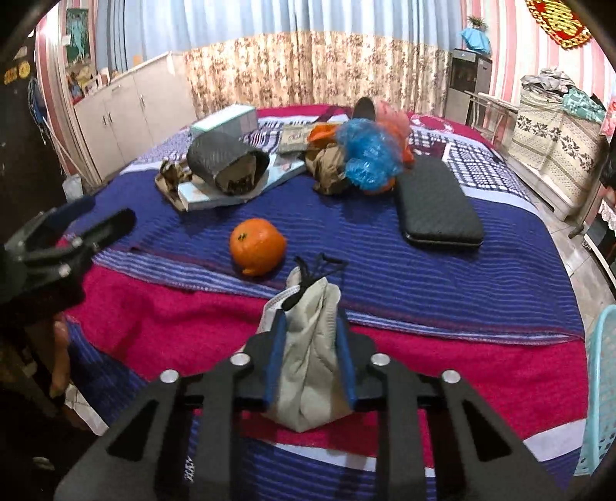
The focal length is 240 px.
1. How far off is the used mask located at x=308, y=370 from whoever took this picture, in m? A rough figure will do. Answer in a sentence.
It's about 0.10 meters away.
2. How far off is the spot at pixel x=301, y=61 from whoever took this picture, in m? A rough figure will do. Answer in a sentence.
It's about 1.71 meters away.
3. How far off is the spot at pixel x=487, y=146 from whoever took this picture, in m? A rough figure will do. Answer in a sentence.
It's about 0.32 meters away.
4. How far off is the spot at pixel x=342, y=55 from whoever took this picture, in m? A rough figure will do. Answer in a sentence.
It's about 1.72 meters away.
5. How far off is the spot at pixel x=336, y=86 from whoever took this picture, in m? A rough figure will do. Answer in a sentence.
It's about 1.98 meters away.
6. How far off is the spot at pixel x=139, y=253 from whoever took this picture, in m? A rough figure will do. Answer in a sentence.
It's about 0.20 meters away.
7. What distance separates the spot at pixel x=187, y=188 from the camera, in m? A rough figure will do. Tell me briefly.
0.21 meters or so.
